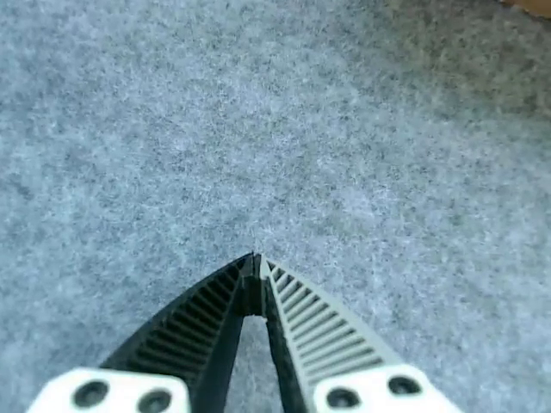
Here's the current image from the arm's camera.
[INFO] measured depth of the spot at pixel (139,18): 0.139 meters
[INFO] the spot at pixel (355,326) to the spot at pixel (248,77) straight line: 0.094 meters
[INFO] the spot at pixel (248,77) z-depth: 0.142 meters
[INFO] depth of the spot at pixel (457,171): 0.146 meters
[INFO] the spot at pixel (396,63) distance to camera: 0.146 meters
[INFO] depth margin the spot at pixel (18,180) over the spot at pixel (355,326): 0.041 meters
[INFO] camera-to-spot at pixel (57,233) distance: 0.135 meters
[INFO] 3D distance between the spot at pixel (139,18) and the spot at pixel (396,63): 0.095 meters
